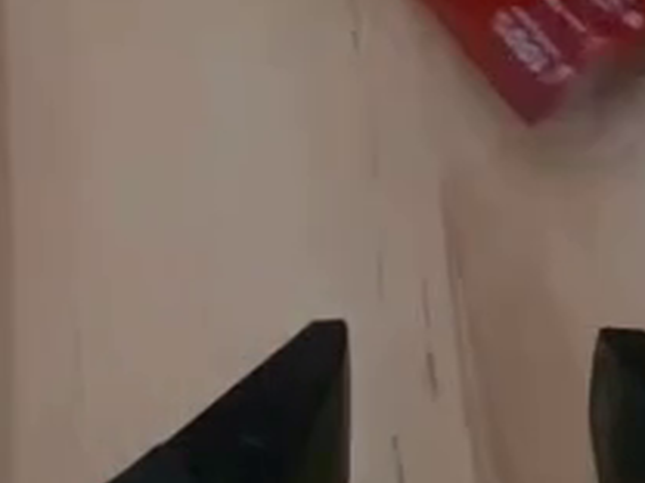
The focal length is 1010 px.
i need the depth for the surface at 72,441
In meters, please. Digits only.
0.239

In this picture, how far from the camera is the surface at 116,97, in meters? Digits only.
0.265

Is the surface at 457,314 nearer the camera than the surface at 311,450, or is it the reverse?
surface at 311,450

